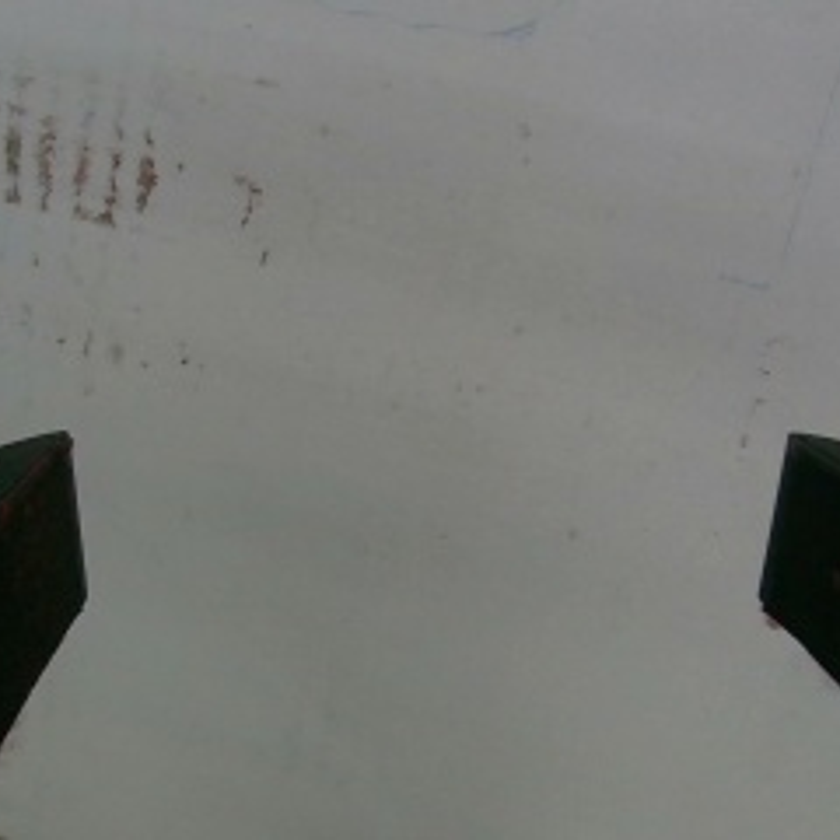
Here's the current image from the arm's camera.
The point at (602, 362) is 0.000 metres above the table.
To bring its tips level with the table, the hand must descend 0.113 metres.
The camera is 0.223 metres above the table.
